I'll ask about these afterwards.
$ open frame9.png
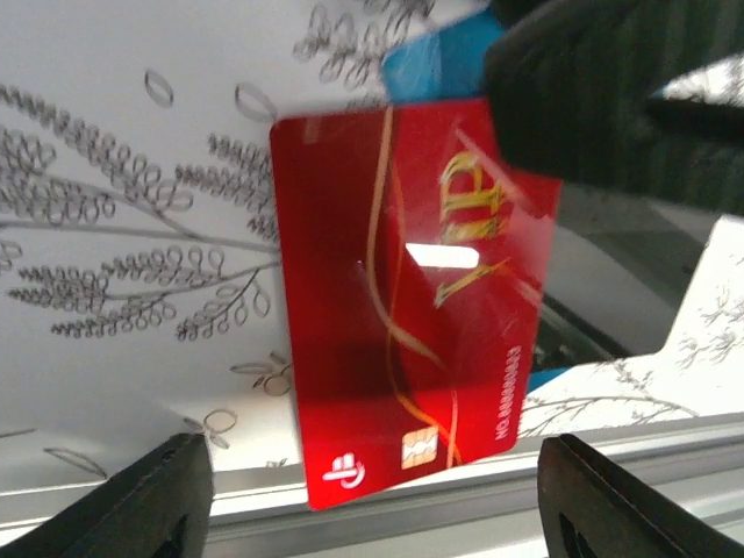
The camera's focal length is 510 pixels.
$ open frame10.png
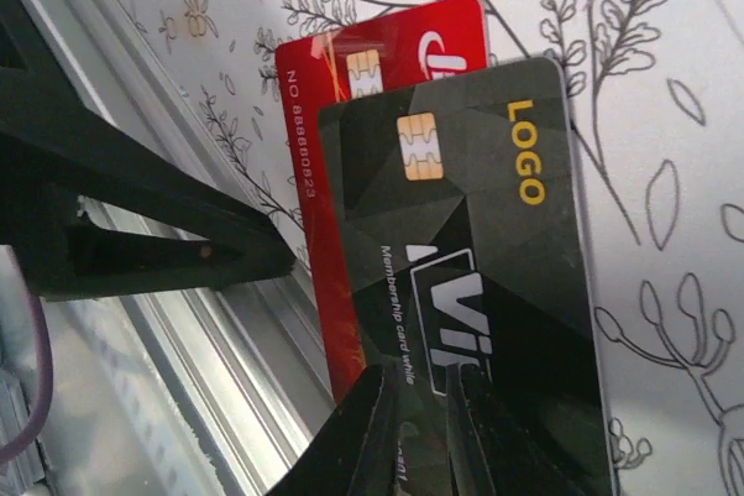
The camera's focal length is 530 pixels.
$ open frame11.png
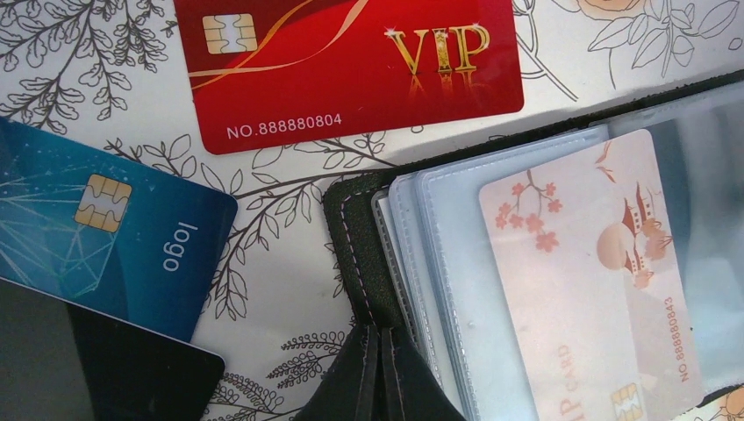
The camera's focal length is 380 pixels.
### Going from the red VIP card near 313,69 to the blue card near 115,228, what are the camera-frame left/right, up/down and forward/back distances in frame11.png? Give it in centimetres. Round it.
4 centimetres to the left, 4 centimetres down and 1 centimetre back

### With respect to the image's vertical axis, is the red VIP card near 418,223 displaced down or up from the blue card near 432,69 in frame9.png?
down

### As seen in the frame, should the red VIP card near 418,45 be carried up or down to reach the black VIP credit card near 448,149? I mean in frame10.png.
down

